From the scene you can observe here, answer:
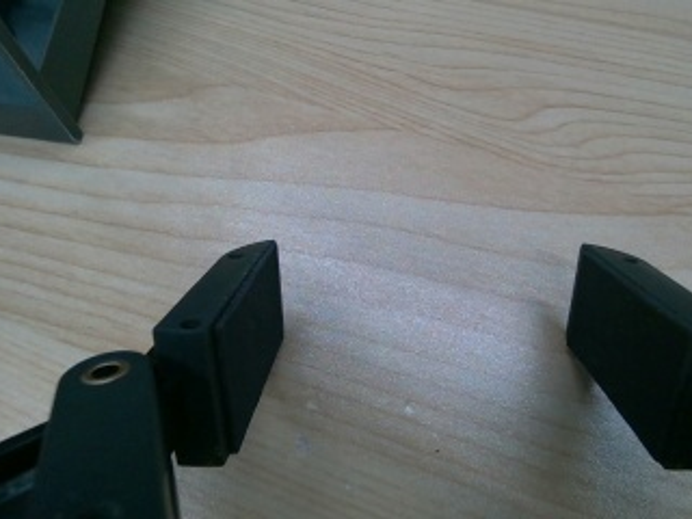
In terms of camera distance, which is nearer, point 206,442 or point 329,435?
point 206,442

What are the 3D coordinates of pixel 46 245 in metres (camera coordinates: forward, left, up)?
(0.123, 0.074, 0.003)

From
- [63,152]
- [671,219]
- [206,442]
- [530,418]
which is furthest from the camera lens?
[63,152]

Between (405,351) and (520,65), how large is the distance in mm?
100

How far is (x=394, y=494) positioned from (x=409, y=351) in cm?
2.9

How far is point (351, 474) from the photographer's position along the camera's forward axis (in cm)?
9.2

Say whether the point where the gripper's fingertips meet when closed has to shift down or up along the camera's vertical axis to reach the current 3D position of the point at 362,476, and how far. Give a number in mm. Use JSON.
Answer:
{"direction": "down", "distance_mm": 36}

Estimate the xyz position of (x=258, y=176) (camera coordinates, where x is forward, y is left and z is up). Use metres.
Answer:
(0.129, 0.023, 0.022)

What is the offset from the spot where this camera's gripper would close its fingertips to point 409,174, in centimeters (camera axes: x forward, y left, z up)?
(1.5, 0.2, 2.9)

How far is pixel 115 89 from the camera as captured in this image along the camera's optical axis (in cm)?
14.8

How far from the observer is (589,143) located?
0.417 feet

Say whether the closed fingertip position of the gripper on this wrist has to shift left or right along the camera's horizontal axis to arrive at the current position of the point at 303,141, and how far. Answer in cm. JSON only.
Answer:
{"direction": "left", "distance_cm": 3.1}

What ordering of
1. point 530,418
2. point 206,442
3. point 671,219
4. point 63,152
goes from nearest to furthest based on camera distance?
point 206,442
point 530,418
point 671,219
point 63,152

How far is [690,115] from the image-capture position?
13.0 centimetres

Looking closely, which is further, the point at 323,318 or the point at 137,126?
the point at 137,126

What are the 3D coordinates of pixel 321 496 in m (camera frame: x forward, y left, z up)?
(0.091, 0.005, -0.046)

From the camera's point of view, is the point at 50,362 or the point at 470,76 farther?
the point at 470,76

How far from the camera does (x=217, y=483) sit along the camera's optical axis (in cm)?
9.4

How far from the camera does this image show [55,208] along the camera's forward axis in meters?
0.128

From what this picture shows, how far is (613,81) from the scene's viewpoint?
0.452 feet

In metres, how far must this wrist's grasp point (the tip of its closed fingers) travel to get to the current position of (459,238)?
0.016

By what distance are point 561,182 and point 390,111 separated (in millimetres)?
52

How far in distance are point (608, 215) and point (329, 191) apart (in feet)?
0.239

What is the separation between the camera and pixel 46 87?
123mm

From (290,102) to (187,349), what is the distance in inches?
3.79

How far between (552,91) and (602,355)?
92 mm

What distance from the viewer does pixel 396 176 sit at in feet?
0.413
